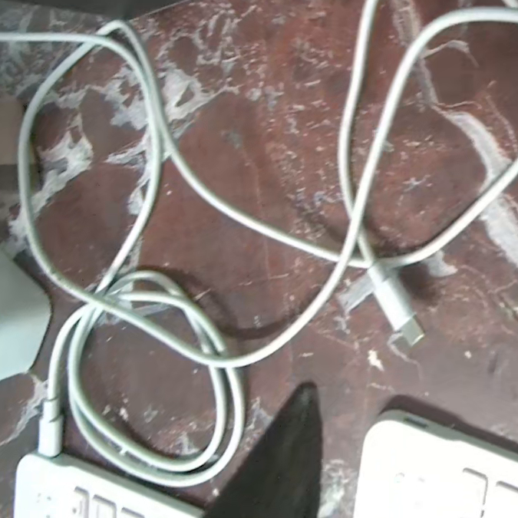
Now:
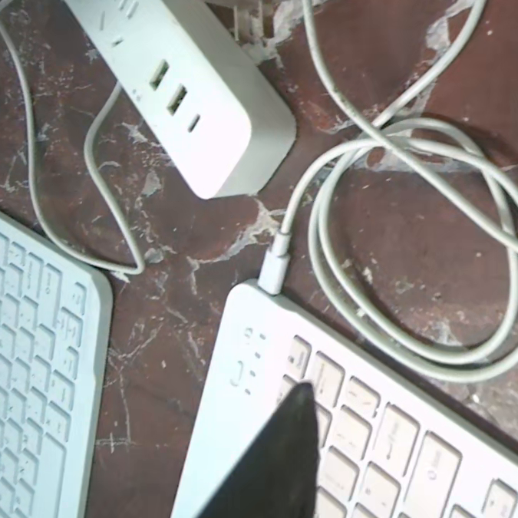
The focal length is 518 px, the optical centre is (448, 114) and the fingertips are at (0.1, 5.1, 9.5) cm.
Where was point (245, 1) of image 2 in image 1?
out of view
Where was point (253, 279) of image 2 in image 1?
[35, 448]
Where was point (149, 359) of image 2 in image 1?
out of view
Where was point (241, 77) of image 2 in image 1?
out of view
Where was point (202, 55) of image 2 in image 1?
out of view
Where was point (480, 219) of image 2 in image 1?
[181, 347]
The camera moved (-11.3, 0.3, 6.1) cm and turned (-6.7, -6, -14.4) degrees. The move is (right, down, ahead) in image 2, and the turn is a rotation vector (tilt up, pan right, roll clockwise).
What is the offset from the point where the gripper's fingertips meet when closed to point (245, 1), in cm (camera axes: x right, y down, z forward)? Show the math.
Same point in image 1: out of view, so can't triangulate
Depth ≈ 20.5 cm
Right of the camera ≈ -8.0 cm
Down from the camera ≈ -4.2 cm
From the fingertips = (right, down, depth) - fingertips = (-8.0, -4.2, 20.5) - (0.1, 5.1, 9.5) = (-8.1, -9.3, 11.0) cm
If I closed now, would that point be between the fingertips? no
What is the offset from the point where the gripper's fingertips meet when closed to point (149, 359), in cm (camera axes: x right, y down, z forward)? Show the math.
Same point in image 1: out of view, so can't triangulate
Depth ≈ 24.9 cm
Right of the camera ≈ -14.4 cm
Down from the camera ≈ 11.0 cm
From the fingertips = (right, down, depth) - fingertips = (-14.4, 11.0, 24.9) - (0.1, 5.1, 9.5) = (-14.5, 5.9, 15.4) cm
If I closed now, would that point be between the fingertips? no
